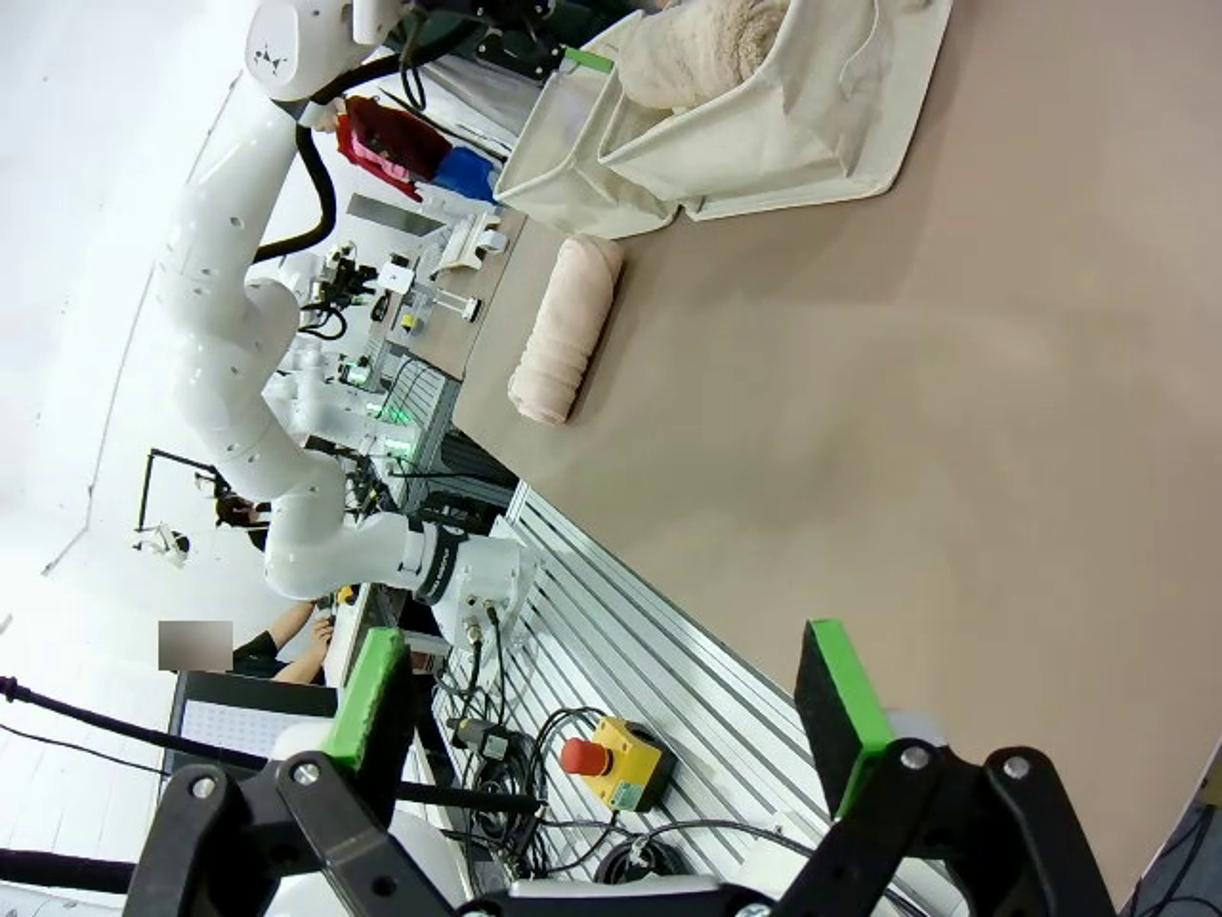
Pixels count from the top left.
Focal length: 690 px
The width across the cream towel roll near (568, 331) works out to 0.07 meters.
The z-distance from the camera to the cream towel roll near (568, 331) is 0.74 meters.
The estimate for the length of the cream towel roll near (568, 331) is 0.21 meters.
